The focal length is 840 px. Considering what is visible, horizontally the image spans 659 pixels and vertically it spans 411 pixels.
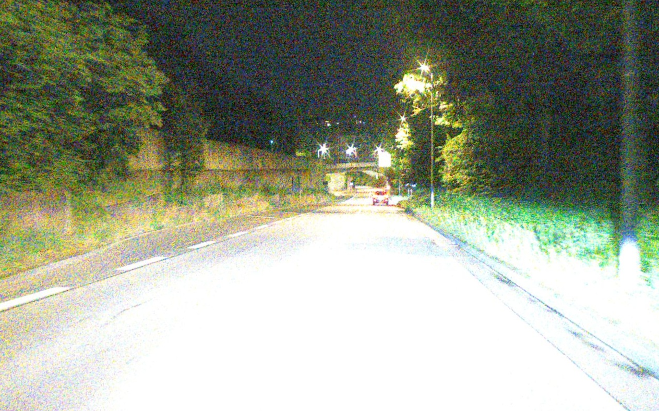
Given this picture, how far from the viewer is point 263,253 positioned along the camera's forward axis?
67.3 feet

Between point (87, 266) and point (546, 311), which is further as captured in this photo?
point (87, 266)

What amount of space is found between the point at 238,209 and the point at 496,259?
37.1 m

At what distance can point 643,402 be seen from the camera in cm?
614

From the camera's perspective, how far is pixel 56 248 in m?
18.8

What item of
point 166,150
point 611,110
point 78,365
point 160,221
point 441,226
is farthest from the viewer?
point 166,150

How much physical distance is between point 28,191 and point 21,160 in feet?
2.94

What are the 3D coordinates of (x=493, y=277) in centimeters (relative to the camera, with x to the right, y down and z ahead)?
(303, 126, 1535)

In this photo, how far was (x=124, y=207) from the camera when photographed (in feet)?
101

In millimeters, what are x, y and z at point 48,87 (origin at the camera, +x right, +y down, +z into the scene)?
(-6602, -2667, 20460)

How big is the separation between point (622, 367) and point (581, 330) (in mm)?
2110

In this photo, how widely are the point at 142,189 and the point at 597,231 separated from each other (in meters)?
21.8

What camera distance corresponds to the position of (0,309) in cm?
1109

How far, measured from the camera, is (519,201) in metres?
29.3

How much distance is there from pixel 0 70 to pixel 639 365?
15.6 m

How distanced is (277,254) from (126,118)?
971cm

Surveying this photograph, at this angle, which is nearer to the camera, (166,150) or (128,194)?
(128,194)

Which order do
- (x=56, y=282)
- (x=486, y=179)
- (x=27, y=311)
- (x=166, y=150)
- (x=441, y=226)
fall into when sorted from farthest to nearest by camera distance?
(x=166, y=150) > (x=486, y=179) > (x=441, y=226) > (x=56, y=282) > (x=27, y=311)

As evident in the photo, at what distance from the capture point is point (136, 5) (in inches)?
2882

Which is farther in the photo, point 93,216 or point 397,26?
point 397,26

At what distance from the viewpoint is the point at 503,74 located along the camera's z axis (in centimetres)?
2782

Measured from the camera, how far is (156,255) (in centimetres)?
1980

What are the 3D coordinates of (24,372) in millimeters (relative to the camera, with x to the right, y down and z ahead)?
(-2525, 1322, 7264)
